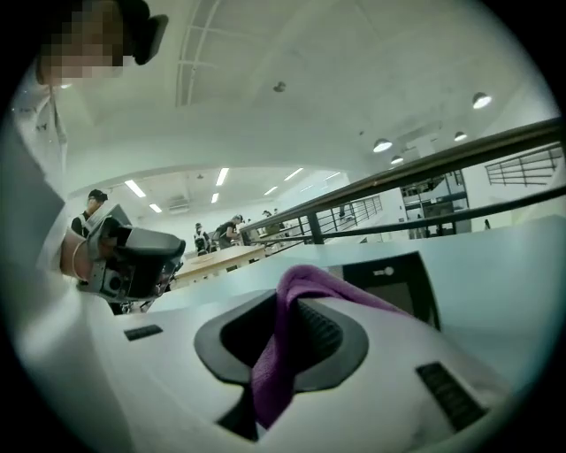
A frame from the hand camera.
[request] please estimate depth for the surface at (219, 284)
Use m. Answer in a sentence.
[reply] The distance from the camera to the surface at (219, 284) is 0.50 m.
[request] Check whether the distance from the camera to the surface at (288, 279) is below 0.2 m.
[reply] yep
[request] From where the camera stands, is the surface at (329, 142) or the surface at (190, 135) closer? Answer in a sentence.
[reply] In the depth comparison of the surface at (329, 142) and the surface at (190, 135), the closer one is the surface at (190, 135).
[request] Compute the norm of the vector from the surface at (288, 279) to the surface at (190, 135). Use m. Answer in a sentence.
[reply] The distance separating the surface at (288, 279) and the surface at (190, 135) is roughly 2.78 m.
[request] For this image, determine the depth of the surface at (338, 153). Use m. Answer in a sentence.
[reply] The camera sees the surface at (338, 153) at a depth of 3.66 m.
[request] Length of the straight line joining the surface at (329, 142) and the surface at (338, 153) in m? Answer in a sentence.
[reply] The Euclidean distance from the surface at (329, 142) to the surface at (338, 153) measures 0.54 m.
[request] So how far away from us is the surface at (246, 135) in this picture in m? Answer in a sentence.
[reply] From where the picture was taken, the surface at (246, 135) is about 2.28 m away.
